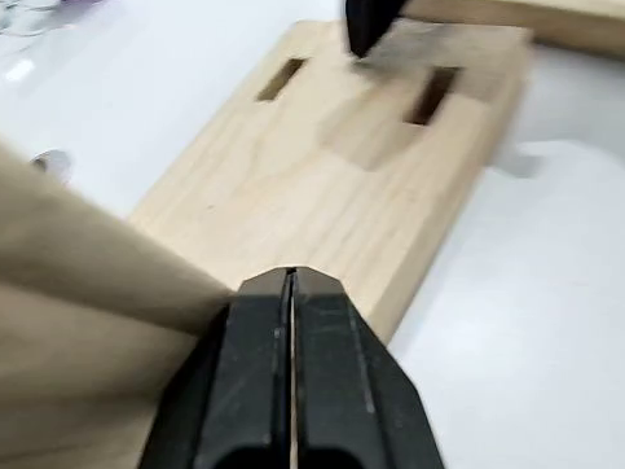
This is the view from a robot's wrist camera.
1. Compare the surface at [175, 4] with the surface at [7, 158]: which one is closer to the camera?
The surface at [7, 158]
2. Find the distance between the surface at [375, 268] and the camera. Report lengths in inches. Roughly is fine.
Around 5 inches
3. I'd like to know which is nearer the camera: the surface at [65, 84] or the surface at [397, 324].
The surface at [397, 324]
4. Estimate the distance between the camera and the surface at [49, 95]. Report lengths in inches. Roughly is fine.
Around 14 inches
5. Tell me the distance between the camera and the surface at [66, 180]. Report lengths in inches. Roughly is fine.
Around 10 inches
